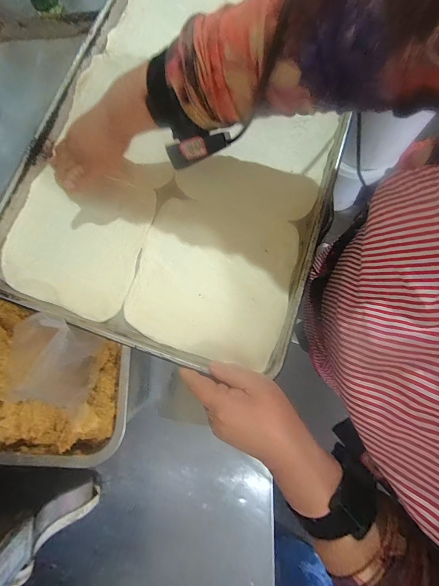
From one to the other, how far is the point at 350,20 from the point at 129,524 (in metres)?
0.69

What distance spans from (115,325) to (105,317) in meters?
0.02

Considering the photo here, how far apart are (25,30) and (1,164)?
9.80 inches

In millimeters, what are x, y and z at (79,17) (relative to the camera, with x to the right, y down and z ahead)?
(-238, -469, 431)

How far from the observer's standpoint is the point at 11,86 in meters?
0.46

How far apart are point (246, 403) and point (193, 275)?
153 mm

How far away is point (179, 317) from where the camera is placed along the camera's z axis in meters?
0.33

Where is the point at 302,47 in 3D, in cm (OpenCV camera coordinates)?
(6.1, -18.2, 19.0)

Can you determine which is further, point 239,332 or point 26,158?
point 26,158

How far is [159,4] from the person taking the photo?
16.09 inches

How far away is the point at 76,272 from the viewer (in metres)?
0.36

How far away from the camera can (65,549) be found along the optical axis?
0.49 meters

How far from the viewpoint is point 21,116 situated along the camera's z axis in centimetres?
46.1

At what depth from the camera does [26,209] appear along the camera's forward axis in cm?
37.9

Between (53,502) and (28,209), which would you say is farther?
(53,502)

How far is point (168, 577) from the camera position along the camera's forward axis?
489mm

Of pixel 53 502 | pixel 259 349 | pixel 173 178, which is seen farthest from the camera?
pixel 53 502

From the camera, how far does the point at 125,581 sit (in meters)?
0.49

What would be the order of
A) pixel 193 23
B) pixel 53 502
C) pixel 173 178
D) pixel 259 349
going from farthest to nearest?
pixel 53 502
pixel 173 178
pixel 259 349
pixel 193 23

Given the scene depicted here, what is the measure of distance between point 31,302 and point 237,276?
251mm

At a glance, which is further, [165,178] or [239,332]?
[165,178]

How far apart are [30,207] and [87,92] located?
193 mm

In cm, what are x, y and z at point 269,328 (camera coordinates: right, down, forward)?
(5.6, 3.9, 32.5)
